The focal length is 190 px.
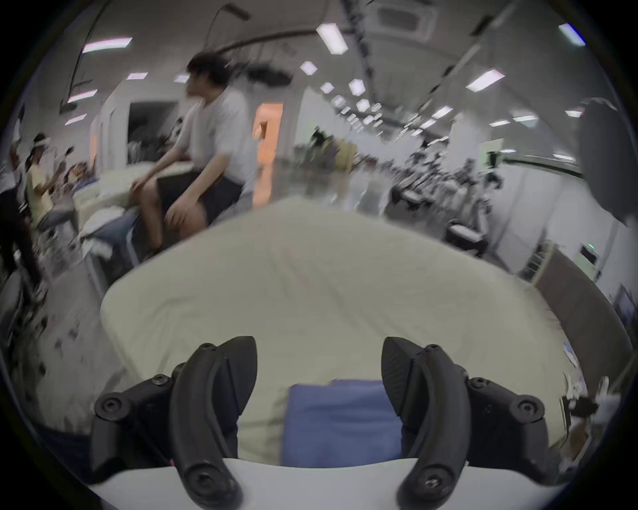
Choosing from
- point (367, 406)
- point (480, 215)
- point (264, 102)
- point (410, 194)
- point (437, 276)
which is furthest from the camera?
point (264, 102)

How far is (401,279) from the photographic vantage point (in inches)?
22.39

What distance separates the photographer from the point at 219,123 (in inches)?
24.83

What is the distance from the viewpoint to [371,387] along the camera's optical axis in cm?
26.0

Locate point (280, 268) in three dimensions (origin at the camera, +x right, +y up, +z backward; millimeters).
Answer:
(-107, -35, -517)

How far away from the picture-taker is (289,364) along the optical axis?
288mm

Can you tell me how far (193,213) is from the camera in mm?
606

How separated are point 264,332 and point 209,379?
29.7cm

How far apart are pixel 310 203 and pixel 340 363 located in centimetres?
94.1

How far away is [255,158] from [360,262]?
8.135ft

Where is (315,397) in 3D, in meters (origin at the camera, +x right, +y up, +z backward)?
(-0.006, -0.219, -0.237)

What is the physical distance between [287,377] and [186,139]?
1.156m

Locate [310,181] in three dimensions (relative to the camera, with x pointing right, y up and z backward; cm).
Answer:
(-21.0, 185.2, -448.9)

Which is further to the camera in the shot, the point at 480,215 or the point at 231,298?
the point at 480,215

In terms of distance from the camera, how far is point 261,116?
18.550ft

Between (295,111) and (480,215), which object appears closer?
(480,215)

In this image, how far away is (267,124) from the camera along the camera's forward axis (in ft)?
19.033

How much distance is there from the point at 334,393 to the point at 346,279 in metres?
0.323

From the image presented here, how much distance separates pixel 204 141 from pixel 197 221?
16.72 inches

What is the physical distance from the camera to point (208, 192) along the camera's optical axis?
26.47 inches

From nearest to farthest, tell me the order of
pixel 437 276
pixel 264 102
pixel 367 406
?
pixel 367 406
pixel 437 276
pixel 264 102

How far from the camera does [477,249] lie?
80.96 inches

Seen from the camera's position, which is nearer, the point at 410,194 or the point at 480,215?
the point at 480,215
